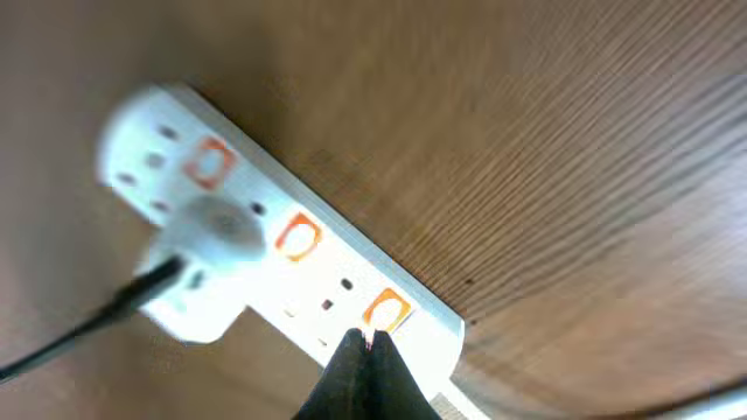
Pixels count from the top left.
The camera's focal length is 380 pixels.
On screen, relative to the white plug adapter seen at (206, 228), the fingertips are lower.
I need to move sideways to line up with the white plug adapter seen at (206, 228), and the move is 6.7 cm to the left.
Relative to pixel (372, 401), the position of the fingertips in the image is higher.
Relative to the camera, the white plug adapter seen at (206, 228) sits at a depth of 15.3 cm.
